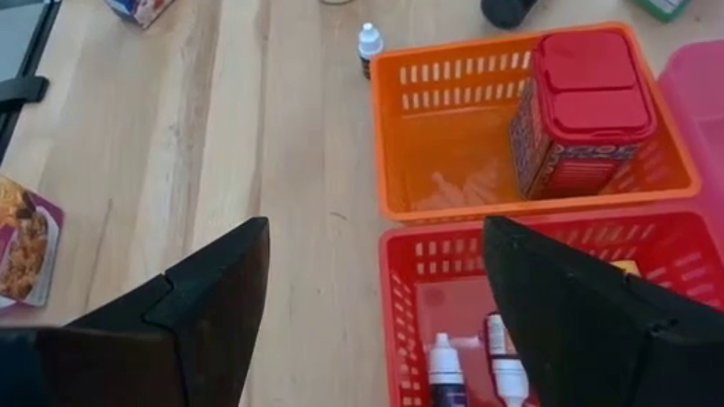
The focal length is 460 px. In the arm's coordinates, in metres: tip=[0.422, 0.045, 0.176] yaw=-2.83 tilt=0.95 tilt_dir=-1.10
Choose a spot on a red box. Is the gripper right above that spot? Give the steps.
Red box: at (581, 112)
Where the gripper would land: (417, 349)
Error right in the image ≈ 0.089 m
Error up in the image ≈ 0.090 m
Image right, in the arm's axes = (cos(yaw), sin(yaw)) = (cos(-2.83), sin(-2.83)) = (-0.952, -0.307)
Image up, in the arm's axes = (-sin(yaw), cos(yaw)) = (0.307, -0.952)
Move = error right × image right + error up × image up = 0.089 × (-0.952, -0.307) + 0.090 × (0.307, -0.952) = (-0.057, -0.113) m
New position = tip + move = (0.422, 0.045) + (-0.057, -0.113) = (0.365, -0.068) m
Length of the move = √((-0.057)² + (-0.113)²) = 0.127 m
Lined up (within 0.02 m)? 0.127 ≥ 0.02, so no
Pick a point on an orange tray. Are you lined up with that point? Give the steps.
Orange tray: at (441, 128)
Where the gripper would land: (417, 349)
Error right in the image ≈ 0.029 m
Error up in the image ≈ 0.145 m
Image right, in the arm's axes = (cos(yaw), sin(yaw)) = (cos(-2.83), sin(-2.83)) = (-0.952, -0.307)
Image up, in the arm's axes = (-sin(yaw), cos(yaw)) = (0.307, -0.952)
Move = error right × image right + error up × image up = 0.029 × (-0.952, -0.307) + 0.145 × (0.307, -0.952) = (0.017, -0.147) m
New position = tip + move = (0.422, 0.045) + (0.017, -0.147) = (0.439, -0.102) m
Length of the move = √(0.017² + (-0.147)²) = 0.148 m
Lined up (within 0.02 m)? 0.148 ≥ 0.02, so no
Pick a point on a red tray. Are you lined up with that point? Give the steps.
Red tray: at (721, 258)
Where the gripper would land: (417, 349)
Error right in the image ≈ 0.134 m
Error up in the image ≈ 0.026 m
Image right, in the arm's axes = (cos(yaw), sin(yaw)) = (cos(-2.83), sin(-2.83)) = (-0.952, -0.307)
Image up, in the arm's axes = (-sin(yaw), cos(yaw)) = (0.307, -0.952)
Move = error right × image right + error up × image up = 0.134 × (-0.952, -0.307) + 0.026 × (0.307, -0.952) = (-0.120, -0.066) m
New position = tip + move = (0.422, 0.045) + (-0.120, -0.066) = (0.302, -0.021) m
Length of the move = √((-0.120)² + (-0.066)²) = 0.137 m
Lined up (within 0.02 m)? 0.137 ≥ 0.02, so no
